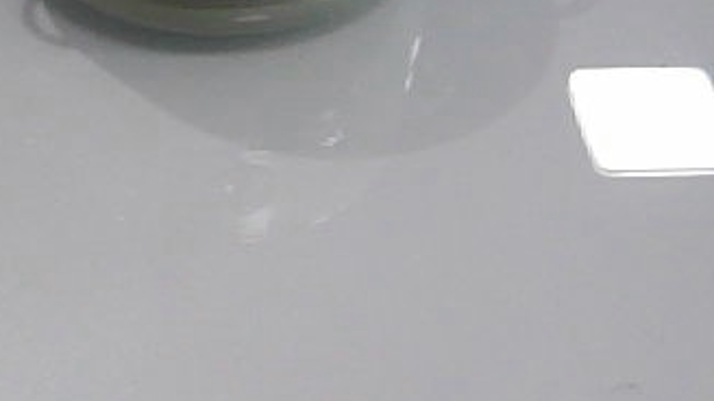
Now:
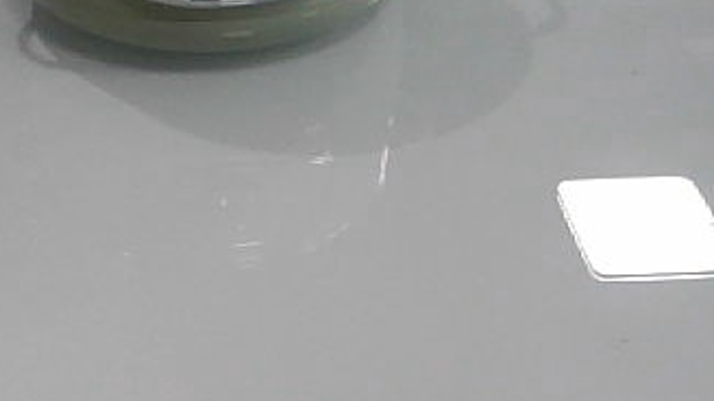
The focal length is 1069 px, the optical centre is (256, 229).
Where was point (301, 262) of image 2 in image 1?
[314, 290]
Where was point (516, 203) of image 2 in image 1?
[538, 223]
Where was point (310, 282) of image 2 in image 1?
[323, 313]
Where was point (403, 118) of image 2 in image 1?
[424, 117]
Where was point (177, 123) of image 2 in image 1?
[188, 117]
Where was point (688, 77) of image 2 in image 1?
out of view
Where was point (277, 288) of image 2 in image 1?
[289, 320]
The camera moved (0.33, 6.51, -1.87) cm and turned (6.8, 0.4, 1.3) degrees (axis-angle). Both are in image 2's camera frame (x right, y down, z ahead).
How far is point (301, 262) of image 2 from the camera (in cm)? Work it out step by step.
Same point in image 1: (314, 290)
Lens distortion: small
Without the rotation = (314, 290) rotated by (-6.8, -0.4, -1.3) degrees = (310, 417)
Parallax in y = 417 - 262 = 155 px
Pixels from centre = 417 - 229 = 188 px
Depth = (focal length * move down - pixels from centre * move ahead) / parallax = (1069 * 6.51 - 188 * (-1.87)) / 155 = (6959.19 - (-351.56)) / 155 = 7310.75 / 155 = 47.2 cm
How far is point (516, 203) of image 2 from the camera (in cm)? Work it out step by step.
Same point in image 1: (538, 223)
Lens distortion: small
Without the rotation = (538, 223) rotated by (-6.8, -0.4, -1.3) degrees = (533, 344)
Parallax in y = 344 - 203 = 141 px
Pixels from centre = 344 - 229 = 115 px
Depth = (focal length * move down - pixels from centre * move ahead) / parallax = (1069 * 6.51 - 115 * (-1.87)) / 141 = (6959.19 - (-215.05)) / 141 = 7174.24 / 141 = 50.9 cm
